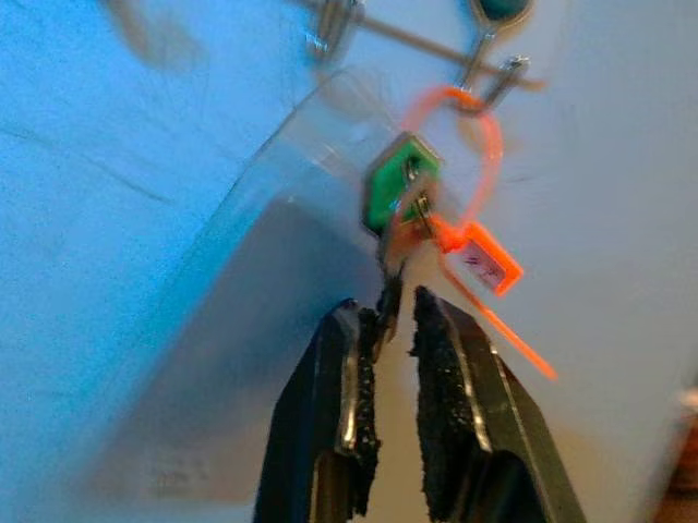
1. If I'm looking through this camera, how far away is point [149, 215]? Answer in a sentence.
The depth at point [149, 215] is 9.8 cm.
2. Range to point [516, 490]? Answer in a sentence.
Point [516, 490] lies at roughly 6.5 cm from the camera.
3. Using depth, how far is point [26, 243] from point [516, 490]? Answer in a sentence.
The estimated distance from point [516, 490] to point [26, 243] is 10.2 cm.
